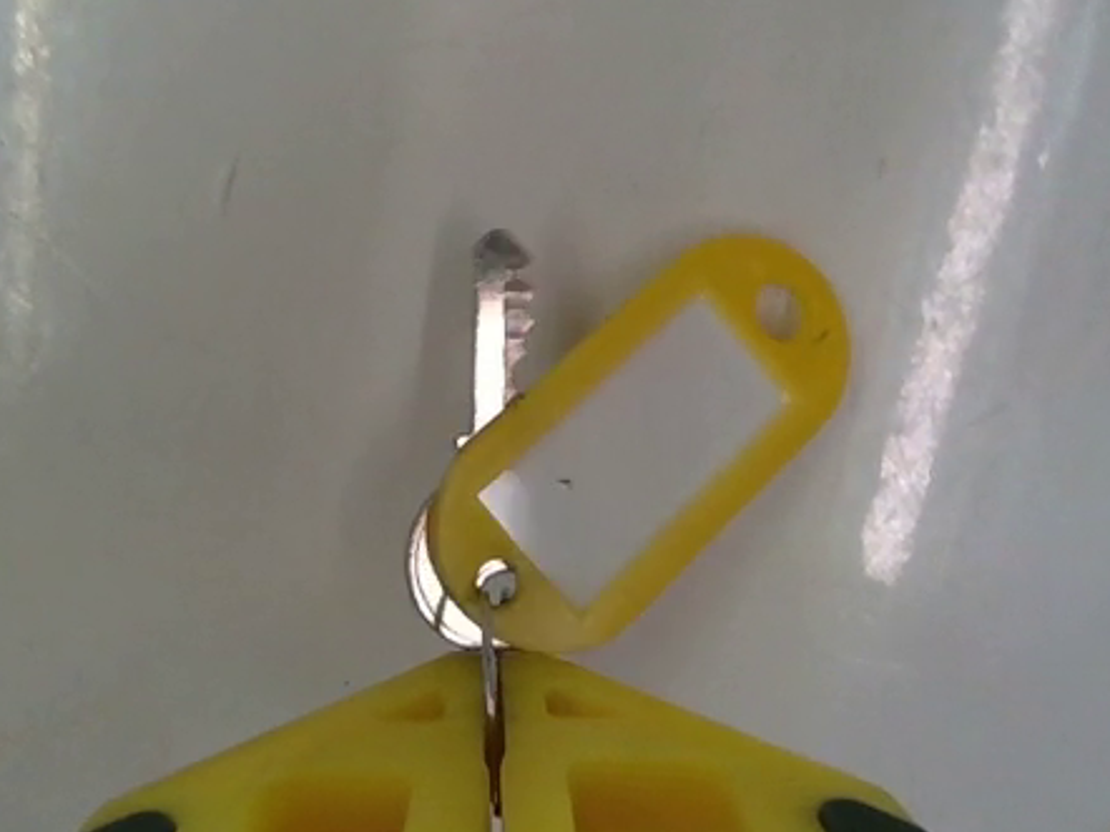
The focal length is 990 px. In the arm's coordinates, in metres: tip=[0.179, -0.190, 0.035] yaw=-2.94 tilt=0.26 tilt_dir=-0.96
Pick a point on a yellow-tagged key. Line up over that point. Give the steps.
Yellow-tagged key: at (616, 466)
Going straight down, the gripper lands at: (515, 601)
Error right in the image: about 0.011 m
Error up in the image: about 0.021 m
Image right, in the arm's axes = (cos(yaw), sin(yaw)) = (cos(-2.94), sin(-2.94)) = (-0.980, -0.200)
Image up, in the arm's axes = (-sin(yaw), cos(yaw)) = (0.200, -0.980)
Move = error right * image right + error up * image up = 0.011 * (-0.980, -0.200) + 0.021 * (0.200, -0.980) = (-0.007, -0.023) m
Goal = tip + move = (0.179, -0.190) + (-0.007, -0.023) = (0.172, -0.213) m
Length of the move = sqrt((-0.007)^2 + (-0.023)^2) = 0.024 m
Lined up to begin with (within 0.02 m)? 0.024 >= 0.02, so no
